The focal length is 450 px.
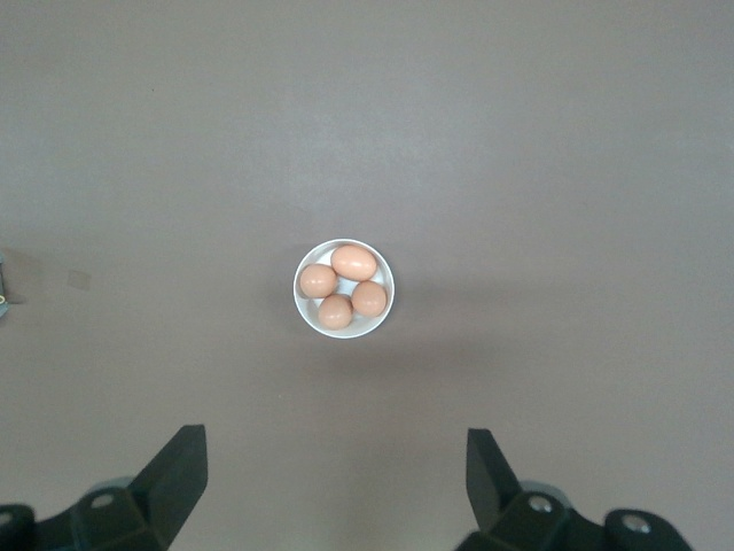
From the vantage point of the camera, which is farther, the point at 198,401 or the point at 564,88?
the point at 198,401

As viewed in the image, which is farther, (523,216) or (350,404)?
(350,404)

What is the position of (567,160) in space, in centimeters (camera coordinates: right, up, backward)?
(24.4, 14.5, -54.6)

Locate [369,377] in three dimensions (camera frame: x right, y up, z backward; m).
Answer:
(0.000, -0.133, -0.592)

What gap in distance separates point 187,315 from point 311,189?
0.23 meters

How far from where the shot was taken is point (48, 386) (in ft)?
1.97

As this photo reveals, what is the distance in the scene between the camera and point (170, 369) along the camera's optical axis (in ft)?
1.95

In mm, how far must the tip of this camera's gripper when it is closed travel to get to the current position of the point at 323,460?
490

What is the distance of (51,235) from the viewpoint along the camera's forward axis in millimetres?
570

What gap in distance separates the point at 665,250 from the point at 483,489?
0.56 metres

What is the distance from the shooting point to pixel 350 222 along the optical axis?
562mm

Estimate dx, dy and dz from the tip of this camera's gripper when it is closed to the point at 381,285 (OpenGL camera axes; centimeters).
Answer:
(2.5, 5.0, -39.2)

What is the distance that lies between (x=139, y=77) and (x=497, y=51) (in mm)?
436

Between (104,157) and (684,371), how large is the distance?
0.80m

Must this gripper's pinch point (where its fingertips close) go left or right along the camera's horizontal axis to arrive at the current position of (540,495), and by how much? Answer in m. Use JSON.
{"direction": "right", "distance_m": 0.052}

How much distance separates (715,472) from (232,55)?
2.746 feet

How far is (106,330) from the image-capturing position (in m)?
0.59

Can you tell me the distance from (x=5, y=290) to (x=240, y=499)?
0.42 m

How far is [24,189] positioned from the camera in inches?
22.10

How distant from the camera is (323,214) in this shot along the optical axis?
1.840 ft

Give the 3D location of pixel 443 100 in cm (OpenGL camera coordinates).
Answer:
(8.9, 21.5, -53.8)

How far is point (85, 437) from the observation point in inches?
24.06

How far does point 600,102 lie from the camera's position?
0.54 m

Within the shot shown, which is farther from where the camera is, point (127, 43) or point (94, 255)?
point (94, 255)

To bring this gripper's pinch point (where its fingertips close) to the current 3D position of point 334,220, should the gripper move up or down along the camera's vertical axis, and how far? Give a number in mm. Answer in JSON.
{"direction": "up", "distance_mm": 131}
